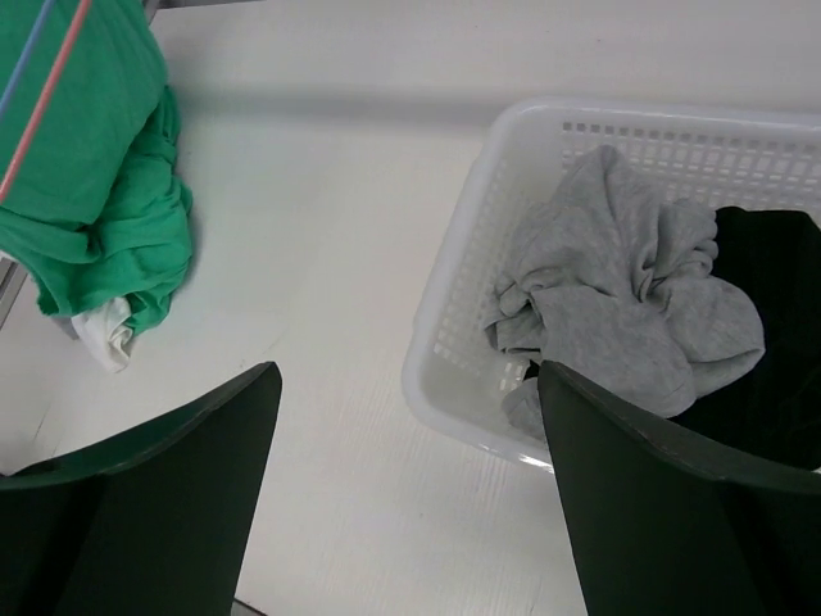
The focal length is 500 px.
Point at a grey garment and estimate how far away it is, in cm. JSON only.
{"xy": [608, 291], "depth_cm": 31.5}
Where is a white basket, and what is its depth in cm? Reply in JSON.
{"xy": [753, 161], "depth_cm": 34.7}
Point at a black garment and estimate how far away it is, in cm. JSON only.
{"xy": [765, 413], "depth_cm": 28.8}
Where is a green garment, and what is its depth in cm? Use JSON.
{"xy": [95, 208], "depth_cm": 52.3}
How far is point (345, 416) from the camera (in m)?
0.471
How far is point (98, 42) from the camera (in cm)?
51.5
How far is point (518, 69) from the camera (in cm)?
52.8
